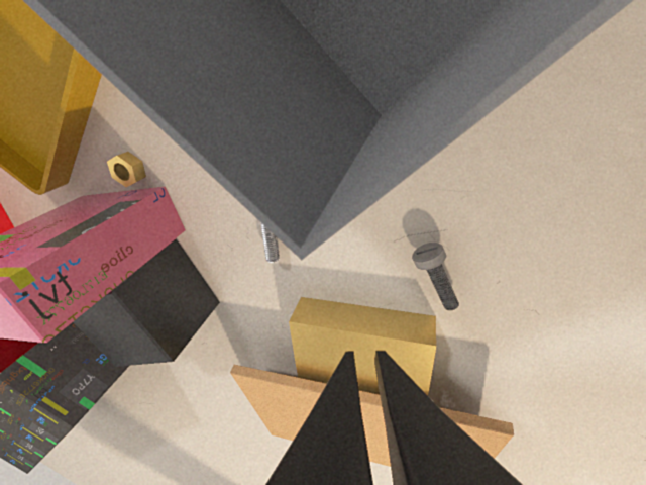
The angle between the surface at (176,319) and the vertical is 0 degrees.
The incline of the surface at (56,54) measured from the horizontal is 0 degrees.
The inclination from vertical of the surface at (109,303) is 90 degrees.
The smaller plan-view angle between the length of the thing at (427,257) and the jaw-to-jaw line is 60 degrees.
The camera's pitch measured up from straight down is 36 degrees.
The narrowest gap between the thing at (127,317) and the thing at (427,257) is 14 cm.
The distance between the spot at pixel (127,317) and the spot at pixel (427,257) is 16 cm.
